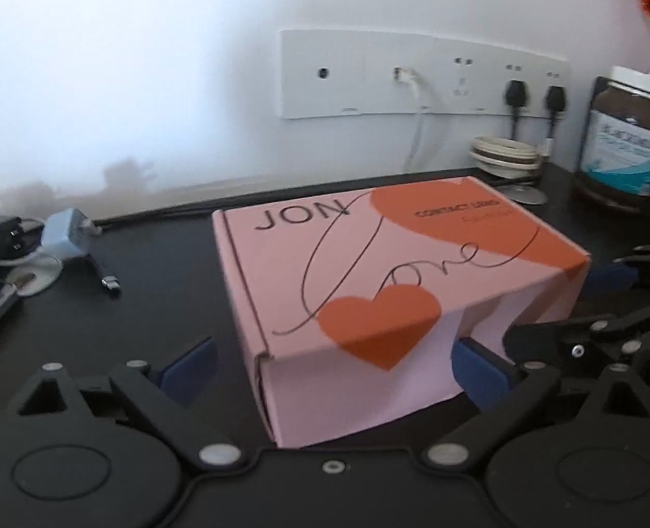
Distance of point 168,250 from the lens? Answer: 0.290 metres
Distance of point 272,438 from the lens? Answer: 0.154 metres
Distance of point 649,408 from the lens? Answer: 0.060 metres
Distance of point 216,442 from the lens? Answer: 0.064 metres
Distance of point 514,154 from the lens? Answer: 0.397 metres
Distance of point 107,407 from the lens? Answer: 0.081 metres
